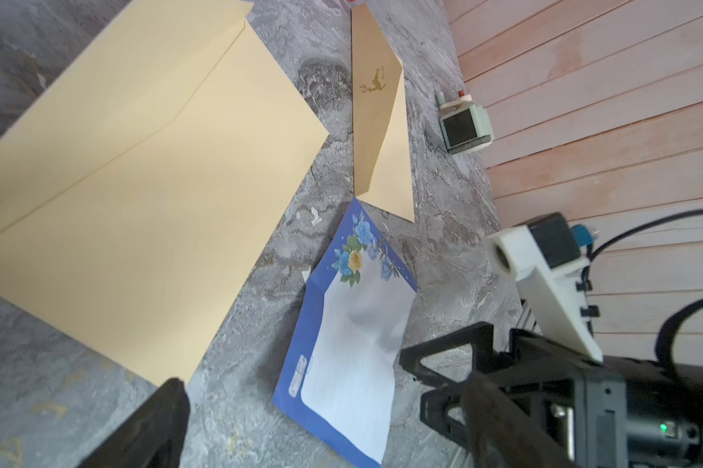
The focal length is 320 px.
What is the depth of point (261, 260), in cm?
21.3
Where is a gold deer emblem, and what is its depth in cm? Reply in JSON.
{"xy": [375, 83], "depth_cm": 31.8}
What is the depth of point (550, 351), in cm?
19.2
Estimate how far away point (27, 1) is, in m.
0.15
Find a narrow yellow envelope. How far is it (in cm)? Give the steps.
Position in the image: (379, 134)
Opposite edges: (372, 13), (385, 210)
Span in the image = sqrt((385 - 372)^2 + (210 - 13)^2) = 197 px
True span ≈ 19.9 cm
Depth = focal length * true span / span in the image = 320 * 19.9 / 197 = 32.3 cm
